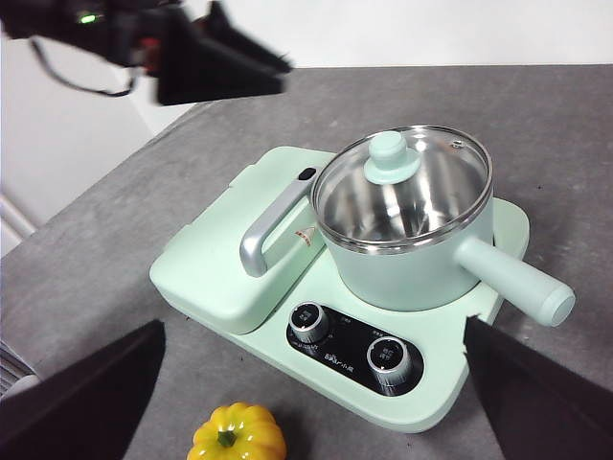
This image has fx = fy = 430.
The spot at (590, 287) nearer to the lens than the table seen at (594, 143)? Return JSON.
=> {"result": true}
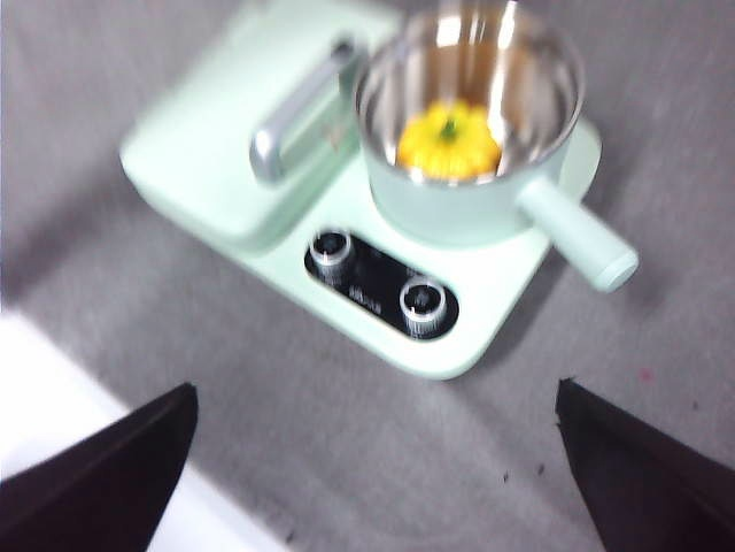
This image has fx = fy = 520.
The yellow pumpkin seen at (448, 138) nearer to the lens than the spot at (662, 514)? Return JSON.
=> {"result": false}
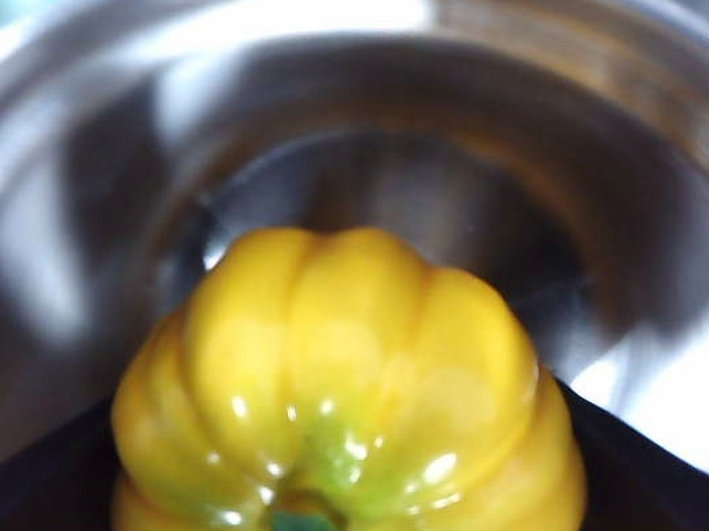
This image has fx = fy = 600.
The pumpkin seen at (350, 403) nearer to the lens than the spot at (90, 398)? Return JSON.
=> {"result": true}
